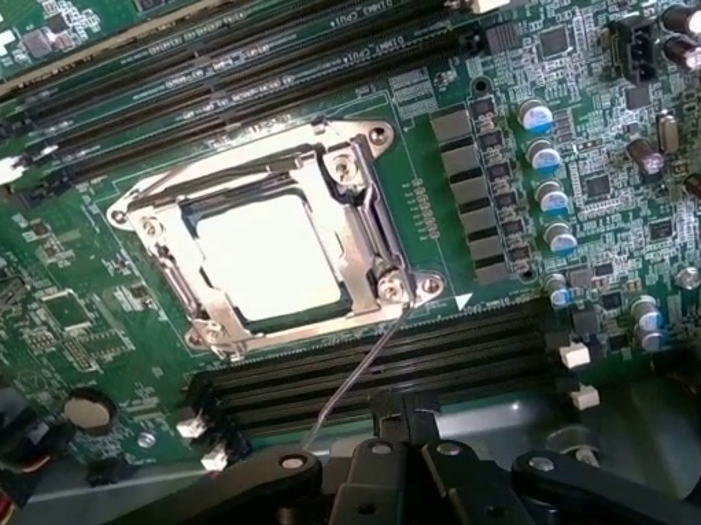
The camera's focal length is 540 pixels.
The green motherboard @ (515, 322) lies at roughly 0.189 m from the camera.
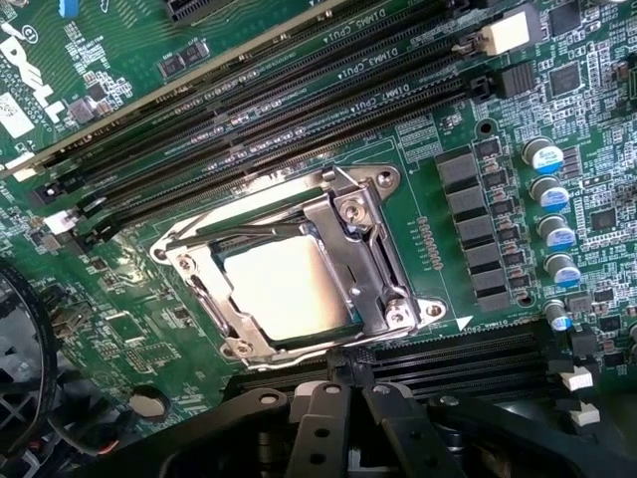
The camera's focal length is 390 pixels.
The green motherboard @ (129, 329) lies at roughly 0.188 m from the camera.
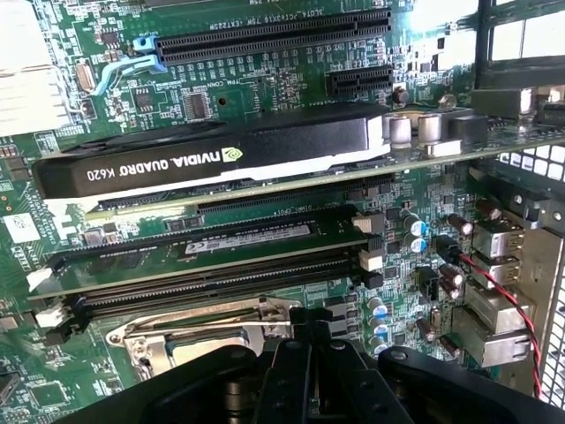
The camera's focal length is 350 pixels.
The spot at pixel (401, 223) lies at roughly 0.176 m from the camera.
